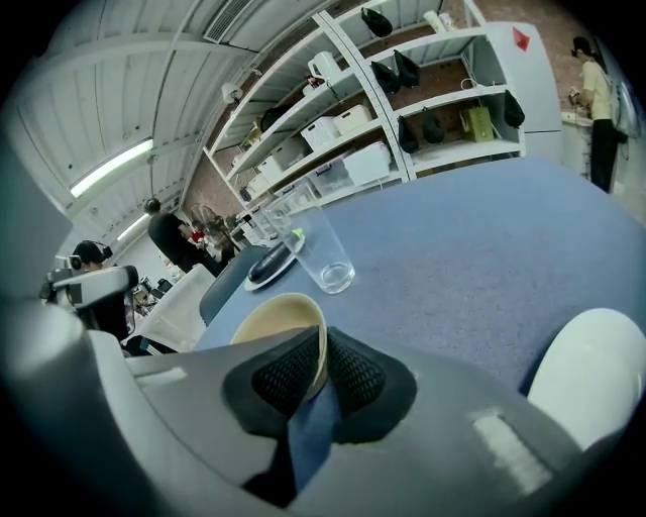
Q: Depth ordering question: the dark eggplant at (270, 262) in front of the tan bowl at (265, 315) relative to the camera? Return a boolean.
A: false
